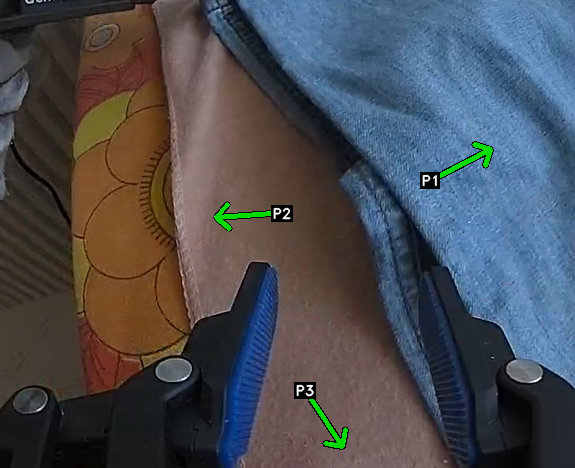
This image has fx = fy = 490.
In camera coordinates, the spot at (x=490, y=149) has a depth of 16.6 cm.
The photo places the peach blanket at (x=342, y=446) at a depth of 13.9 cm.
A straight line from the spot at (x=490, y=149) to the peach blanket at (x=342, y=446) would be 11.5 cm long.
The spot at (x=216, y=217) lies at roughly 18.3 cm from the camera.
